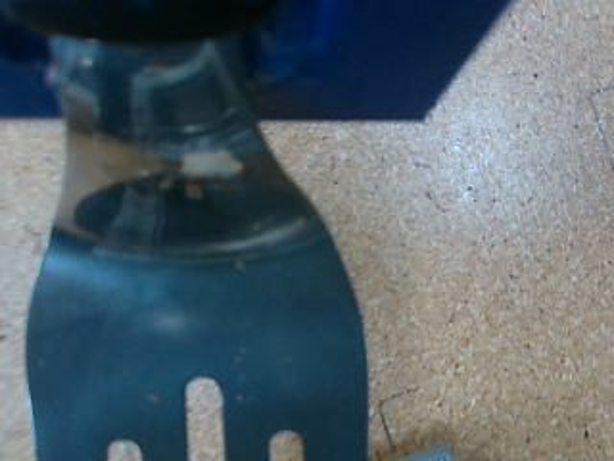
Operator: How far is the spot at (530,223) to the spot at (488,315) (inches)?
Robot: 1.4 inches
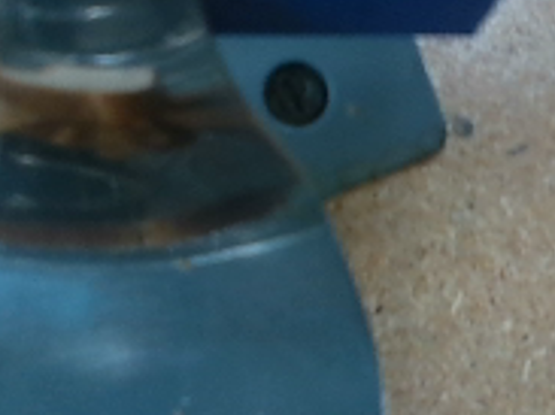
Operator: How far is the spot at (532,116) to the spot at (404,56) (inches)?
Robot: 2.9 inches
